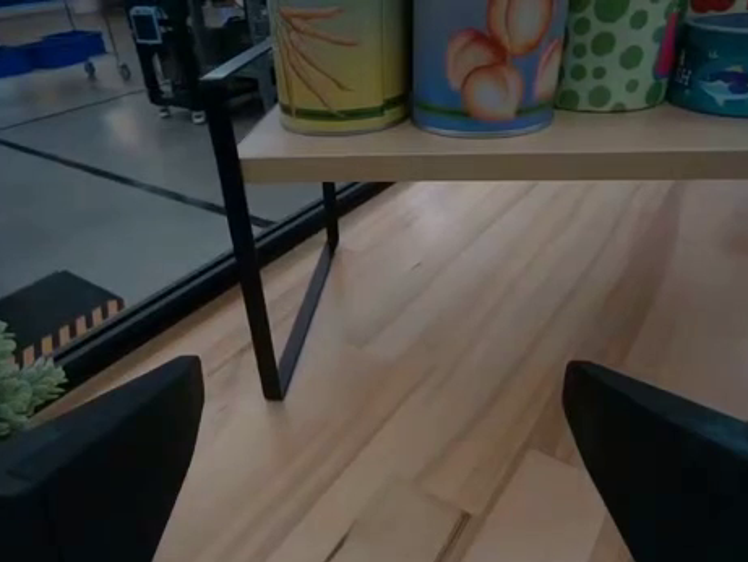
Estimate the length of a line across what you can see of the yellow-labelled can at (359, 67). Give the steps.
Physical span: about 6.1 cm
Opposite edges: (275, 67), (406, 67)
Span in the image = 406 - 275 = 131 px
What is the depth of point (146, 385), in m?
0.09
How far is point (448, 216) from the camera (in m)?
0.50
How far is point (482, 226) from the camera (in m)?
0.47
